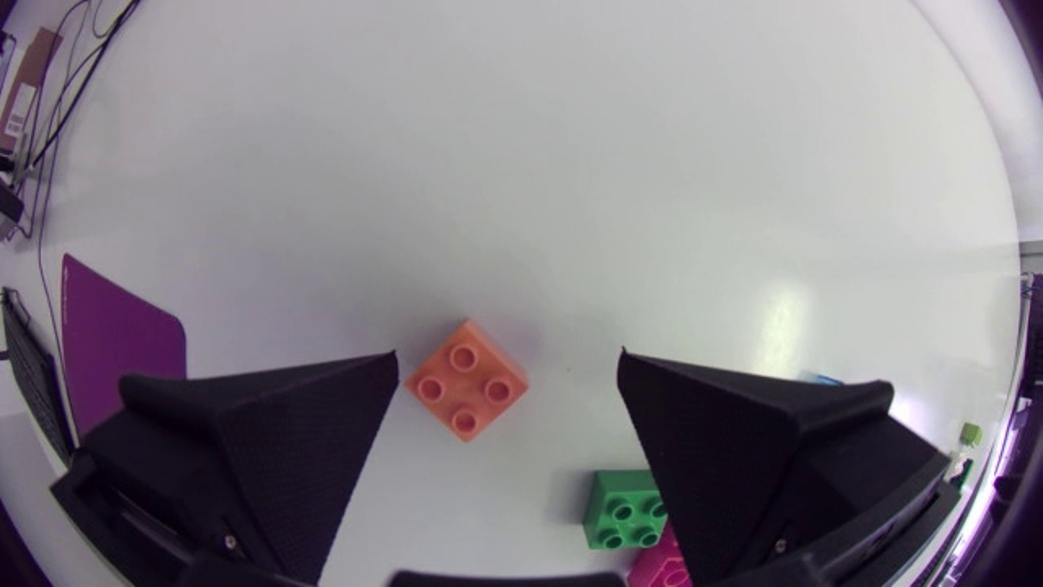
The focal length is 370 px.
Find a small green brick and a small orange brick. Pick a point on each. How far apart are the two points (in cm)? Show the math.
Small green brick: at (624, 511), depth ≈ 11.7 cm
Small orange brick: at (466, 382), depth ≈ 12.0 cm
Gap in the image plane ≈ 8.3 cm
Depth gap = 12.0 - 11.7 = 0.3 cm
Straight-line distance = sqrt(gap in the image plane^2 + depth gap^2) = sqrt(8.3^2 + 0.3^2) = 8.3 cm
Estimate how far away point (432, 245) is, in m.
0.142
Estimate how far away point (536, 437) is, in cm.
13.8
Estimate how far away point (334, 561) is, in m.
0.137
